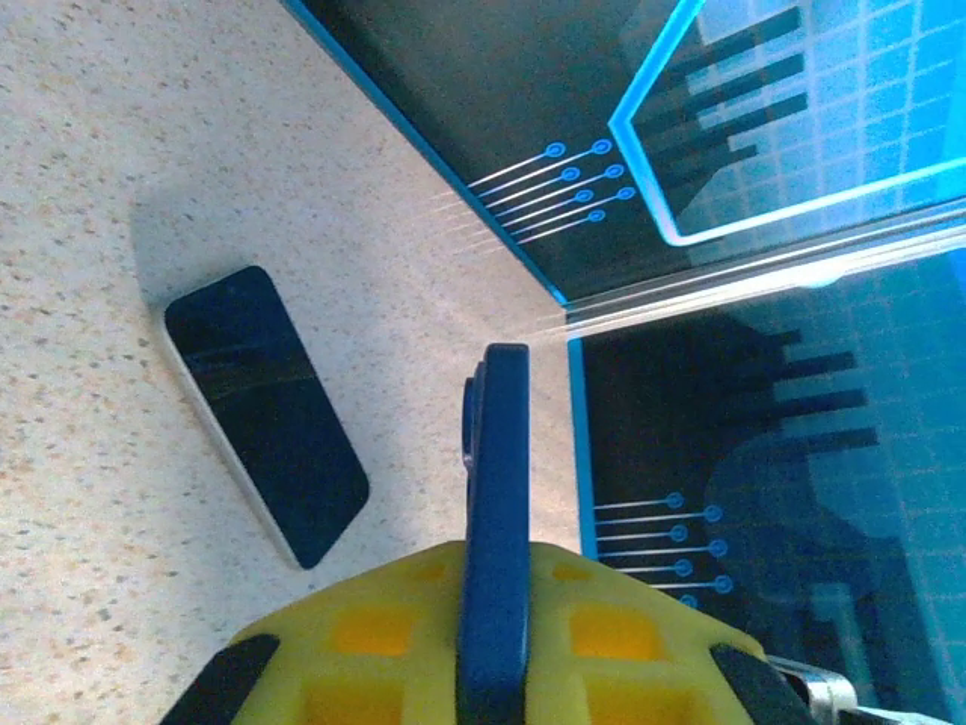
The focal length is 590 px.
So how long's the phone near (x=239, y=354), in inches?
5.7 in.
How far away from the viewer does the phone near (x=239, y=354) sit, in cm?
27.6 cm.
